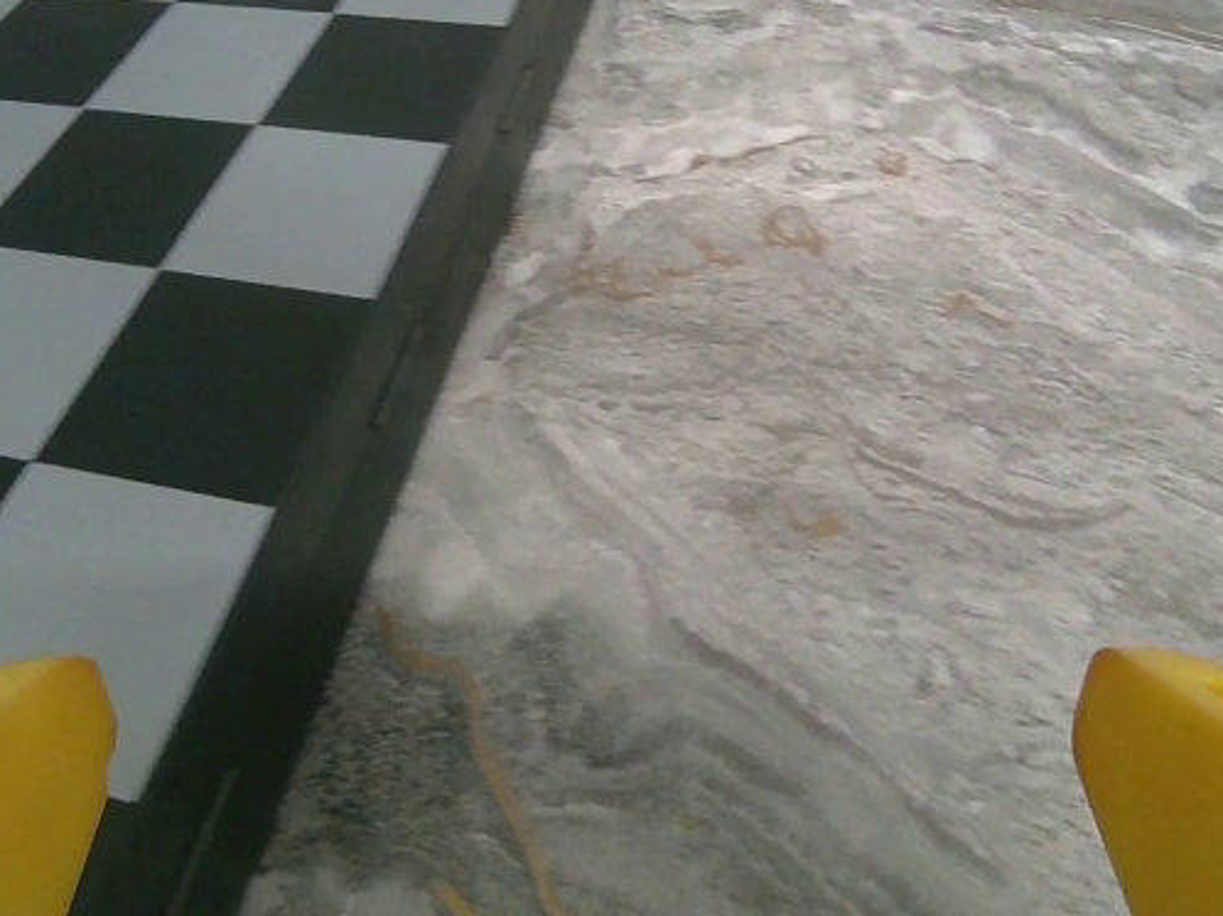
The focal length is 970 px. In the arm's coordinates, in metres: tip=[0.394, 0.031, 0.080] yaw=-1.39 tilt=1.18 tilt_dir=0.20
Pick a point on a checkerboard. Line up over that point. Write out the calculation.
Checkerboard: at (111, 160)
Where the gripper would land: (606, 872)
Offset right in the picture ≈ -0.093 m
Offset up in the picture ≈ 0.115 m
Picture right, in the arm's axes = (cos(yaw), sin(yaw)) = (cos(-1.39), sin(-1.39)) = (0.180, -0.984)
Picture up, in the arm's axes = (-sin(yaw), cos(yaw)) = (0.984, 0.180)
Move = offset right · picture right + offset up · picture up = -0.093 · (0.180, -0.984) + 0.115 · (0.984, 0.180) = (0.096, 0.112) m
New position = tip + move = (0.394, 0.031) + (0.096, 0.112) = (0.490, 0.143) m
Distance to move = √(0.096² + 0.112²) = 0.148 m
Already lined up (within 0.02 m)? 0.148 ≥ 0.02, so no
